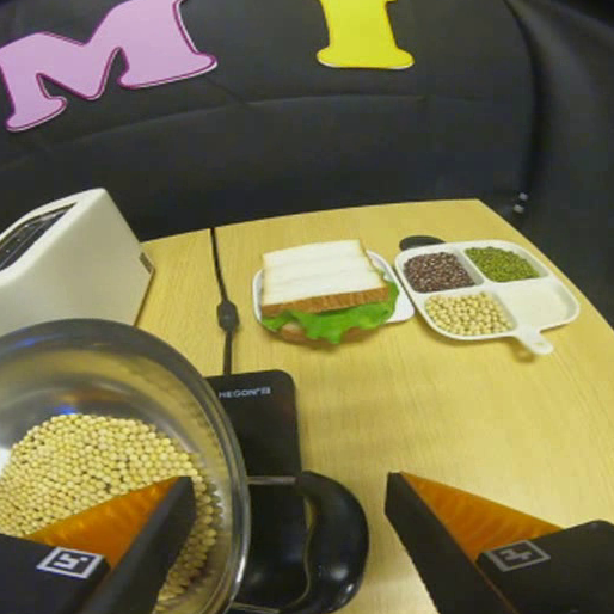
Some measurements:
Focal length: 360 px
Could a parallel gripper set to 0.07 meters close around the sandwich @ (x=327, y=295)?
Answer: no
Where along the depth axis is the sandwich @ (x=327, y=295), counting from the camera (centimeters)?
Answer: 27.2
